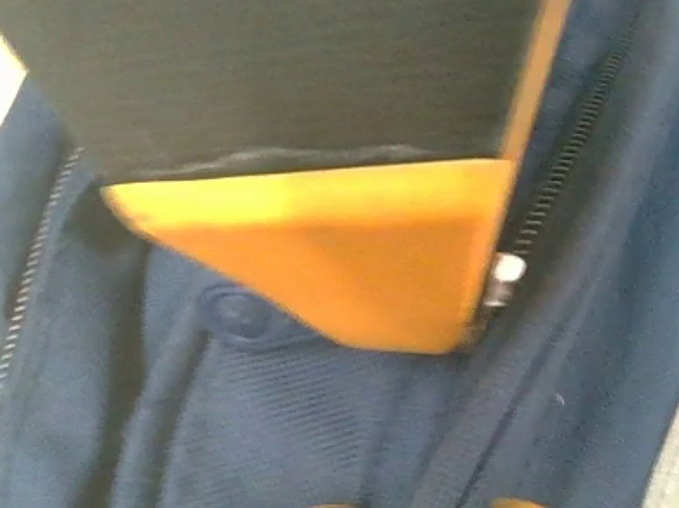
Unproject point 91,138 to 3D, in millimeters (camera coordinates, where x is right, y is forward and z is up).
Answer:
(-21, 61, 10)

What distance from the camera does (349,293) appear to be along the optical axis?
0.249 ft

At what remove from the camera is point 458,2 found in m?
0.045

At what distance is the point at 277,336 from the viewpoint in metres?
0.120

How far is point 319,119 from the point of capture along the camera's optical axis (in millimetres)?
54

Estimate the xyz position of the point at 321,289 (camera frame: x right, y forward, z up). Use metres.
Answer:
(-0.002, 0.075, -0.004)

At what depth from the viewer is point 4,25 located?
0.180ft

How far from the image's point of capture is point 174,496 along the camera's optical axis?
0.373 ft

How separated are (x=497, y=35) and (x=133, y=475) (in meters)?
0.099

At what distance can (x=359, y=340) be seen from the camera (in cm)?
9.7

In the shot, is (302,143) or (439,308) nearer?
(302,143)

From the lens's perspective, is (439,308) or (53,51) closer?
(53,51)

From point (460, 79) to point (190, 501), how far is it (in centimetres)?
8.9

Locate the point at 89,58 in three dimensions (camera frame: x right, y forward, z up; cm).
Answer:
(-1.9, 5.5, 1.5)

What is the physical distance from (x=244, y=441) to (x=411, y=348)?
3.4 cm

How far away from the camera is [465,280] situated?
70 millimetres

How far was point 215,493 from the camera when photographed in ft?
0.367

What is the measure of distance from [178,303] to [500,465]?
72 millimetres
